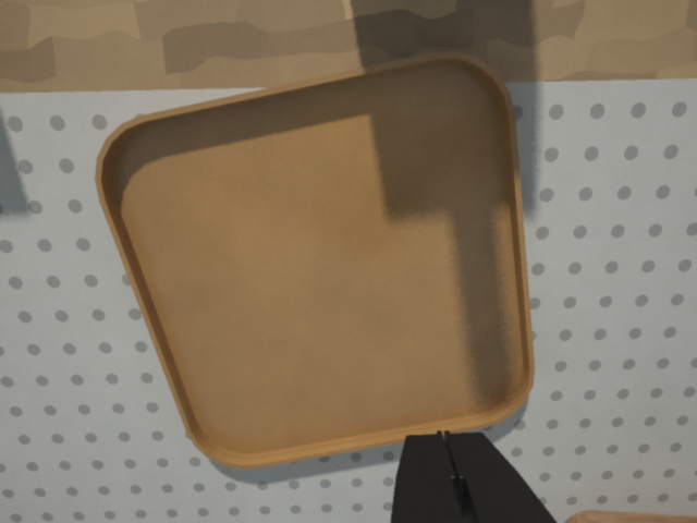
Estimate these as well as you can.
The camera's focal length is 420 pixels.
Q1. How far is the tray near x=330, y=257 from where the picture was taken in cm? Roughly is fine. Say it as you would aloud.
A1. Nineteen centimetres.

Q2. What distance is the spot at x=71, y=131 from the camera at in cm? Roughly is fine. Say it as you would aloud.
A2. Eighteen centimetres.

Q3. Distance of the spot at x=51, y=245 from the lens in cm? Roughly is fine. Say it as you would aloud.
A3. Nineteen centimetres.

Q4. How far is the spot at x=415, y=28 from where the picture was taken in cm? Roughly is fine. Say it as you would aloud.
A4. Seventeen centimetres.

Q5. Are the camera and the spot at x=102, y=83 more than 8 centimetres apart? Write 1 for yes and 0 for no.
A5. 1

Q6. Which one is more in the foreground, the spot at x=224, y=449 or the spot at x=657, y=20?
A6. The spot at x=657, y=20.

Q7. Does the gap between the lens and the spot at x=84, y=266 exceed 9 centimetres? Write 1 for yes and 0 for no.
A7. 1

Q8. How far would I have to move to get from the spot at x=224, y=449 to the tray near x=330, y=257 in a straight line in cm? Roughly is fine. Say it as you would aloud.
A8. Twelve centimetres.

